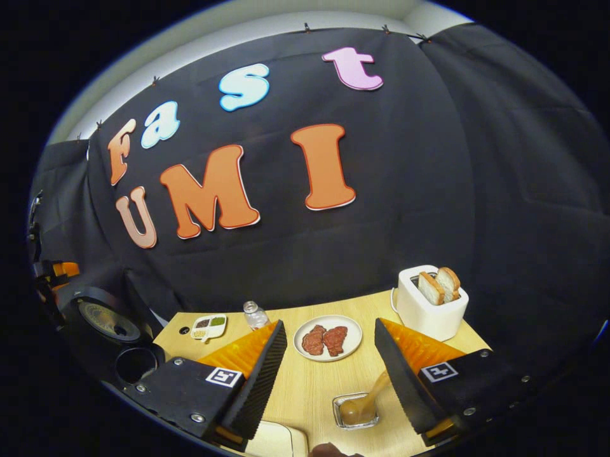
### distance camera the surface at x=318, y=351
roughly 46.4 centimeters

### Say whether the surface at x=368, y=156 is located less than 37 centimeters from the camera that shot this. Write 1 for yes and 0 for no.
0

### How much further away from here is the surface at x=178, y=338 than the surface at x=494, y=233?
roughly 9.7 centimeters

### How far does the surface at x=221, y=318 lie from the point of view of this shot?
roughly 70.2 centimeters

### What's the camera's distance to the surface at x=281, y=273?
roughly 73.5 centimeters

